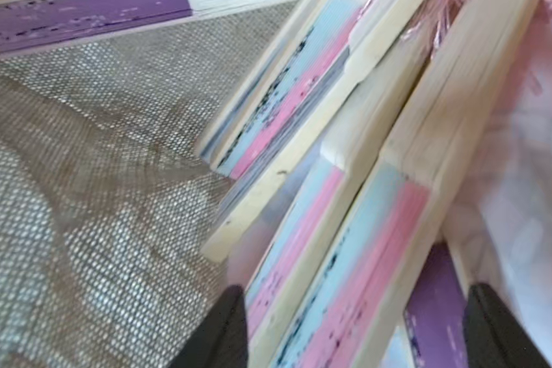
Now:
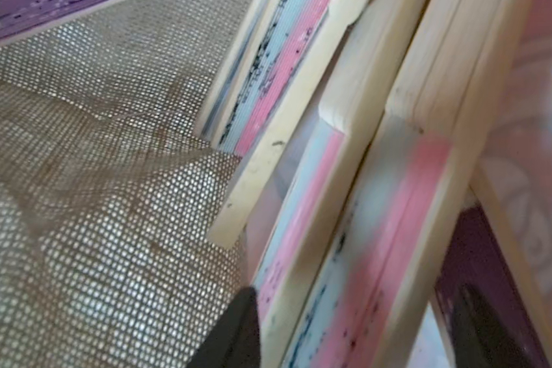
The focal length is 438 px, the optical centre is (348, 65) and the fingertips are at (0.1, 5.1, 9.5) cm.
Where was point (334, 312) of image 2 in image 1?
[322, 317]
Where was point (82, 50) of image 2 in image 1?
[101, 65]
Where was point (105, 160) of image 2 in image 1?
[110, 168]
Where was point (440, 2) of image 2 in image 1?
[431, 76]
